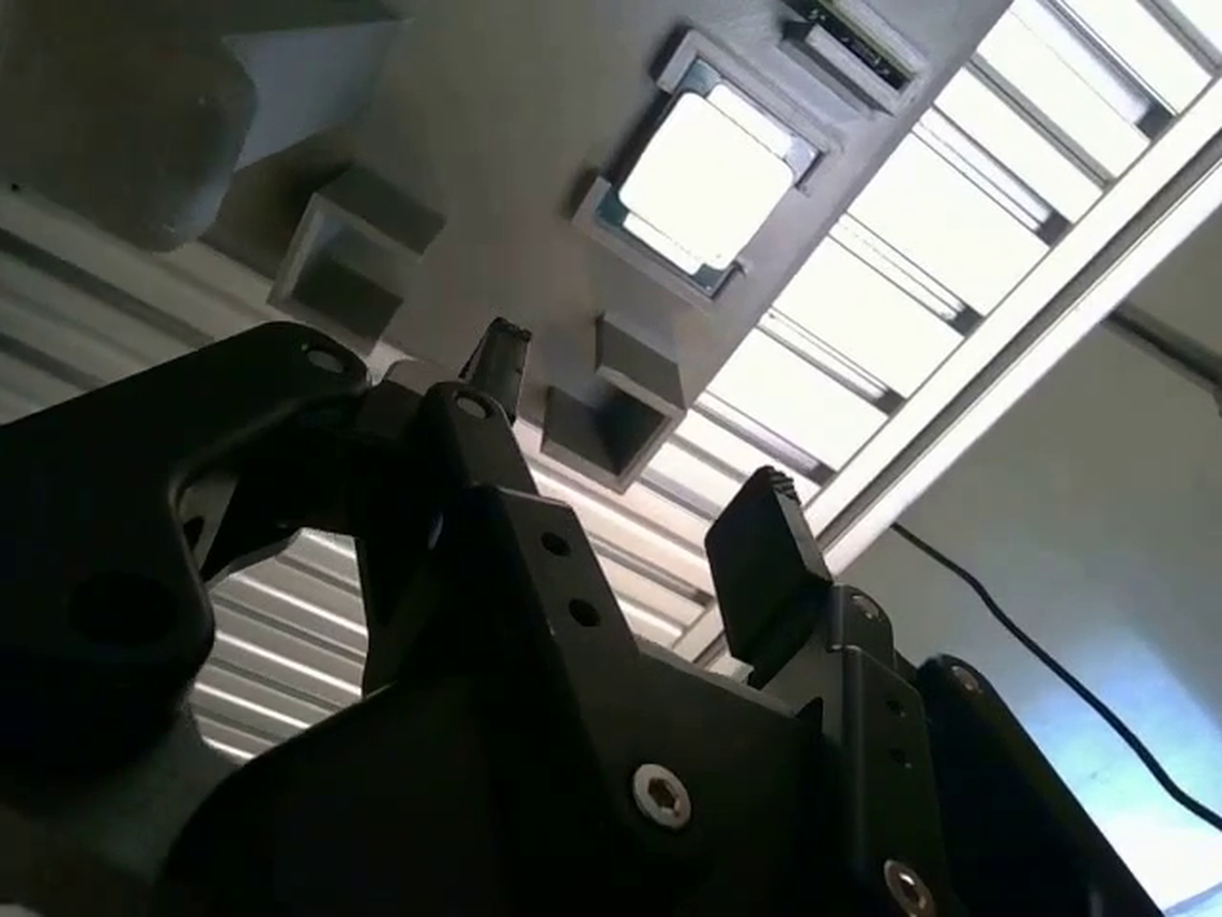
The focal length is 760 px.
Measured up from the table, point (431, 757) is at 208 mm.
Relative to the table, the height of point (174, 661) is 209 mm.
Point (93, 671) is 212 mm above the table.
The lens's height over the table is 250 mm.
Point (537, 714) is 206 mm above the table.
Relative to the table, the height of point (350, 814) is 216 mm.
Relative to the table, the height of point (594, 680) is 203 mm.
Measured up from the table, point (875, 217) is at 0 mm.
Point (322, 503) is 169 mm above the table.
